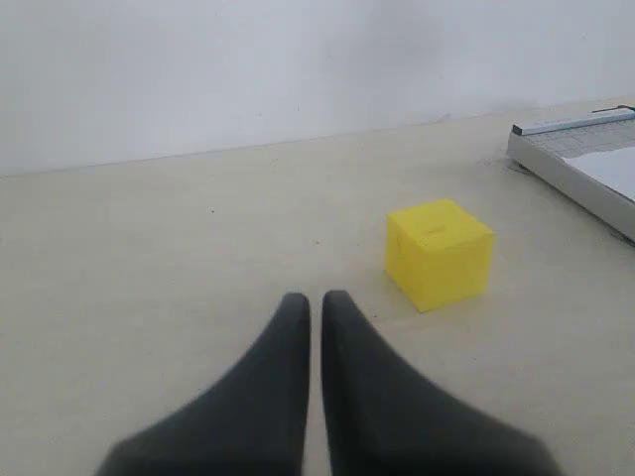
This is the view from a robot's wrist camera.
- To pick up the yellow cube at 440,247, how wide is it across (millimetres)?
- The span of the yellow cube at 440,247 from edge to edge is 92 millimetres.
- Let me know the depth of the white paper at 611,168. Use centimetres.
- Along the camera's viewing axis, the white paper at 611,168 is 50.1 centimetres out.
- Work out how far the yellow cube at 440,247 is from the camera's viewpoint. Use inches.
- Looking through the camera, the yellow cube at 440,247 is about 14.2 inches away.
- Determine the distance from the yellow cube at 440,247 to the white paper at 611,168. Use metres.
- The white paper at 611,168 lies at a distance from the yellow cube at 440,247 of about 0.267 metres.
